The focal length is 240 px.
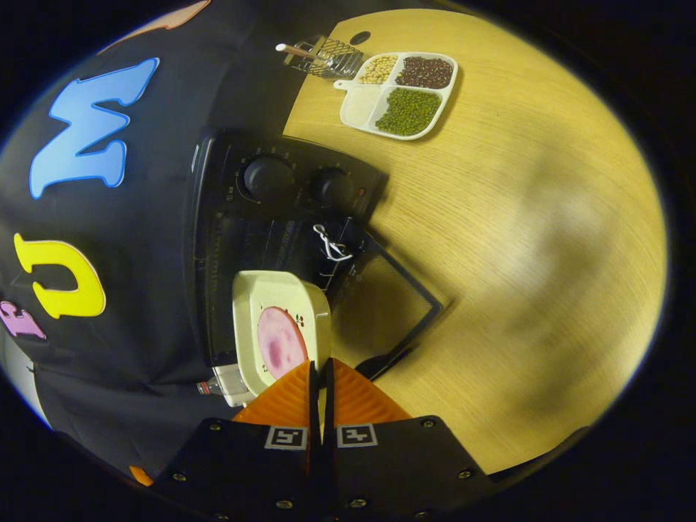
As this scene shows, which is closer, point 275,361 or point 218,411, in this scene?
point 275,361

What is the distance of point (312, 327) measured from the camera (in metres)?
0.126

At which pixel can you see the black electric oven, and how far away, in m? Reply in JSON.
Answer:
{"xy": [286, 188], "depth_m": 0.165}

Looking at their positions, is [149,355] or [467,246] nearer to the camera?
[467,246]

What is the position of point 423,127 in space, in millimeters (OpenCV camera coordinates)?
(80, -150, 187)

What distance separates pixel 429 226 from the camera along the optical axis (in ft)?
0.706

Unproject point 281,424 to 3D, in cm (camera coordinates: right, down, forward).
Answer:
(-2.3, 7.3, 6.6)

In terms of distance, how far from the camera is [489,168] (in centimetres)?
15.9

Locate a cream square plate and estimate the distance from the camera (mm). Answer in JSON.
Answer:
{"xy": [272, 300], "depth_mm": 186}

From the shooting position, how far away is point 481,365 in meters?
0.174

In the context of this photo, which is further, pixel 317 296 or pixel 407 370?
pixel 407 370

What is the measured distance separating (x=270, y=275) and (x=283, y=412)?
0.375 feet

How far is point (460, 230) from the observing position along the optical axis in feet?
0.628

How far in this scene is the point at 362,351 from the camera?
0.256 metres

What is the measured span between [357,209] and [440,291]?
0.128m

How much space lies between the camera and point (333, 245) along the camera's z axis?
220mm

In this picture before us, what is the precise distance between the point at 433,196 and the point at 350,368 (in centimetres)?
18.4

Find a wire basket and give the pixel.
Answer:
(323,56)

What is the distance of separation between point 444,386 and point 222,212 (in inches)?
11.29

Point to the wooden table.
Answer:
[540, 254]

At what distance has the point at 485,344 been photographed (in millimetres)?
173
